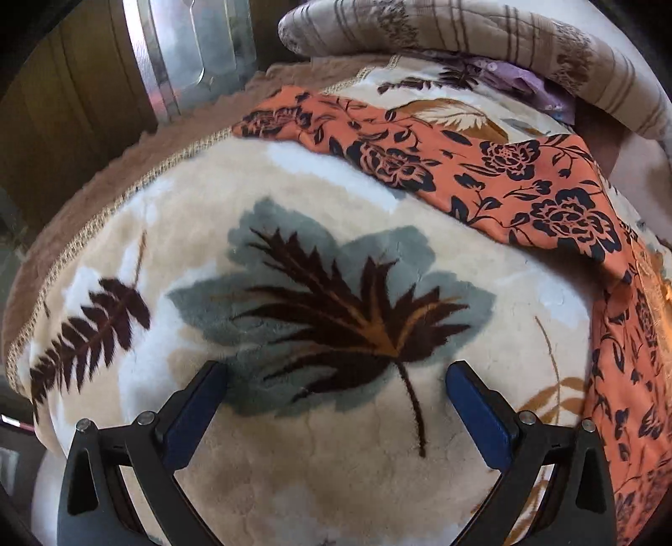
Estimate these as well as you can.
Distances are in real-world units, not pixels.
Determine the distance from the spot at column 294, row 140 to the spot at column 398, row 95.
approximately 0.189 m
what depth is the spot at column 294, row 140 at
approximately 0.195 m
distance camera the spot at column 454, row 187
approximately 0.162 m
Which one is farther, camera-wise: the spot at column 206, row 160 or the spot at column 312, row 256?
the spot at column 206, row 160
Distance to the spot at column 398, row 95 exceeds distance to the spot at column 372, row 129 by how much?
approximately 0.059 m
I'd like the distance from the camera to the spot at column 253, row 237.
approximately 0.138 m
